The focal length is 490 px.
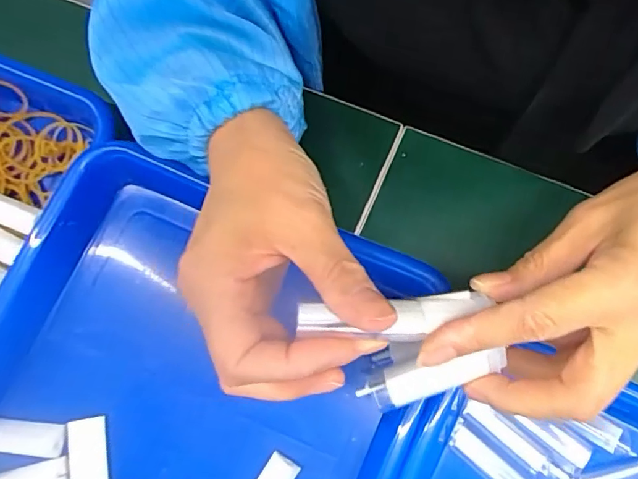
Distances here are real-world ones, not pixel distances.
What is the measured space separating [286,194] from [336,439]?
156mm

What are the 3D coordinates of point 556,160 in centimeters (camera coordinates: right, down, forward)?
(13.1, -4.4, 25.3)

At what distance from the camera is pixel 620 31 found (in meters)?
0.161

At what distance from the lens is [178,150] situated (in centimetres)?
26.1

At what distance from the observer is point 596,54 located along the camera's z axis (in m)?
0.173

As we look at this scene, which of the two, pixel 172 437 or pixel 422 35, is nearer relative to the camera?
pixel 422 35

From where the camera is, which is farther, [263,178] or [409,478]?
[409,478]

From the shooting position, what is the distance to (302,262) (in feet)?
0.683

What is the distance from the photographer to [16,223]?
35.8cm

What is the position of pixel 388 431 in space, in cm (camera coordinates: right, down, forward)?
(3.9, 10.7, 26.8)

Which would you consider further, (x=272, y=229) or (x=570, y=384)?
(x=272, y=229)

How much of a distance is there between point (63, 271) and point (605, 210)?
1.014 ft

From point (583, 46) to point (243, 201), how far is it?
0.150m

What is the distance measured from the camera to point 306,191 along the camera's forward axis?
0.221 meters

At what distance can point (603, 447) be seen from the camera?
0.259 meters

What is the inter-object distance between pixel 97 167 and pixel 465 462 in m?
0.281

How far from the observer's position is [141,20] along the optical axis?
0.250 metres

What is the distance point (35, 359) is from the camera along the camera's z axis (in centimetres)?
32.1

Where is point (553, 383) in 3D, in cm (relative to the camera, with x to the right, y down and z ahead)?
(9.4, 5.8, 18.2)

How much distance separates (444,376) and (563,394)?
54 millimetres

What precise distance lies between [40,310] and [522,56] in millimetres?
305

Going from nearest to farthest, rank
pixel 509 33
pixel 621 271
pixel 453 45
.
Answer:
pixel 621 271, pixel 509 33, pixel 453 45

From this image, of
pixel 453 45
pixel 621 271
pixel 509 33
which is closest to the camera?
pixel 621 271
